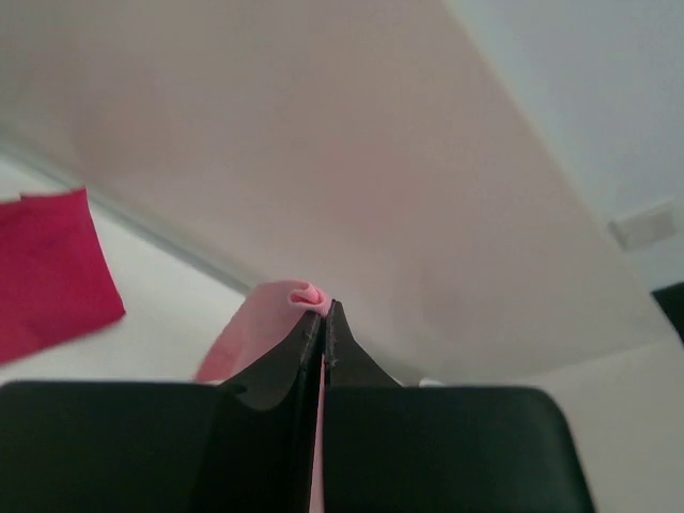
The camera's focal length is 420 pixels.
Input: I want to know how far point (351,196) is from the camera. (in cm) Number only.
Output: 58.5
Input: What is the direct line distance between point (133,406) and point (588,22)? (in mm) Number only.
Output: 531
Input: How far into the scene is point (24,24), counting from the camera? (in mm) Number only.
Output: 437
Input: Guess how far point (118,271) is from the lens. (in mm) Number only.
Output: 620
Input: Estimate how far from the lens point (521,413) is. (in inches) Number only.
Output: 1.3
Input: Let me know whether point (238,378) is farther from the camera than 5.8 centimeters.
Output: Yes
